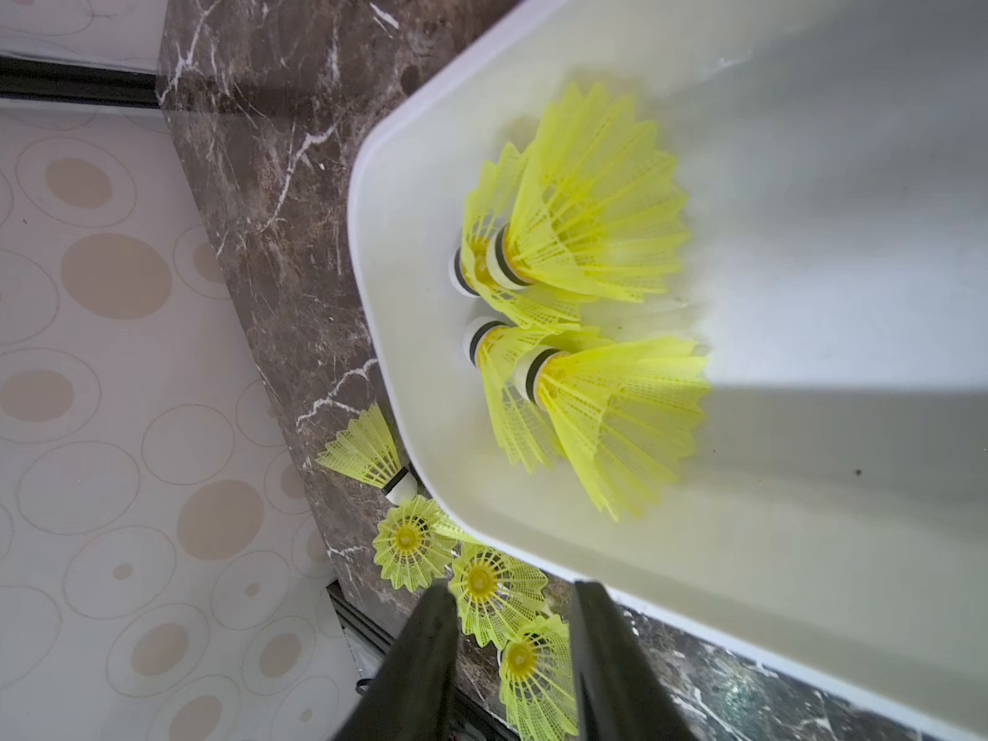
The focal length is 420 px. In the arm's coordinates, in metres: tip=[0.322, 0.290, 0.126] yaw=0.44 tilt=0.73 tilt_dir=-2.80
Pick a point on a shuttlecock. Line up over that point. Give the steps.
Shuttlecock: at (361, 451)
Spot straight below the gripper: (692, 422)
Offset right in the image ≈ -0.235 m
Offset up in the image ≈ -0.103 m
Image right, in the arm's axes = (cos(yaw), sin(yaw)) = (cos(0.44), sin(0.44)) = (0.905, 0.426)
Image up, in the arm's axes = (-sin(yaw), cos(yaw)) = (-0.426, 0.905)
Move = offset right × image right + offset up × image up = -0.235 × (0.905, 0.426) + (-0.103) × (-0.426, 0.905) = (-0.169, -0.193) m
New position = tip + move = (0.322, 0.290) + (-0.169, -0.193) = (0.153, 0.097) m
Length of the move = √((-0.169)² + (-0.193)²) = 0.257 m
Lined up before moving (within 0.02 m)? 0.257 ≥ 0.02, so no
